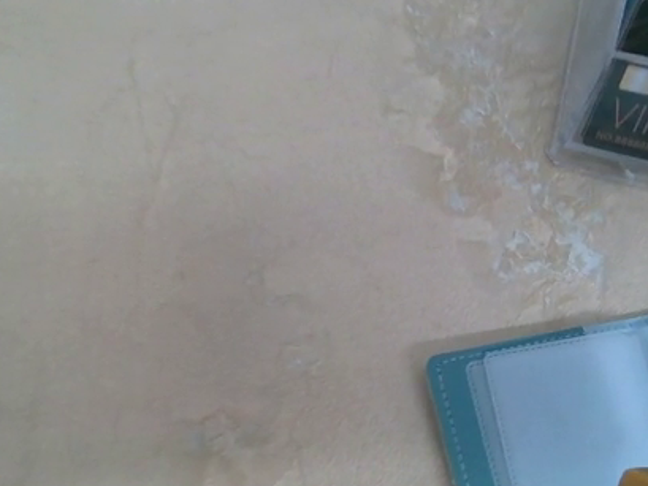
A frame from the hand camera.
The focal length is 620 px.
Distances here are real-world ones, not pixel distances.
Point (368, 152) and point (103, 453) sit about 152 mm from each other.
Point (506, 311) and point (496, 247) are 25 mm apart.
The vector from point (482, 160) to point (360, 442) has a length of 121 mm.
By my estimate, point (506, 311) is 230 mm from the camera.
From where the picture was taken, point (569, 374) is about 211 mm away.
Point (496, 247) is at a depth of 239 mm.
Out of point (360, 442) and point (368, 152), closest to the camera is point (360, 442).
